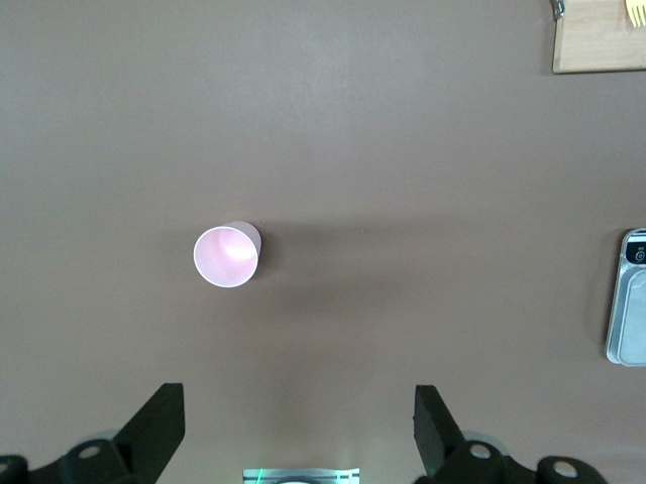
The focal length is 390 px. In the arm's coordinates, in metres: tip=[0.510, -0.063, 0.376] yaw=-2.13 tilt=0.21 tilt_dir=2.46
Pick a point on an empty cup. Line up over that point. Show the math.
Empty cup: pixel (227, 256)
Spot straight below the gripper: (324, 209)
Gap right in the picture ~ -0.135 m
Gap up in the picture ~ -0.060 m
Picture right, in the arm's axes = (cos(yaw), sin(yaw)) = (cos(-2.13), sin(-2.13)) = (-0.531, -0.848)
Picture up, in the arm's axes = (-sin(yaw), cos(yaw)) = (0.848, -0.531)
Move = gap right * picture right + gap up * picture up = -0.135 * (-0.531, -0.848) + (-0.060) * (0.848, -0.531) = (0.021, 0.146) m
New position = tip + move = (0.510, -0.063) + (0.021, 0.146) = (0.531, 0.083) m
Length of the move = sqrt(0.021**2 + 0.146**2) = 0.148 m
Lined up before moving (within 0.02 m)? 0.148 >= 0.02, so no
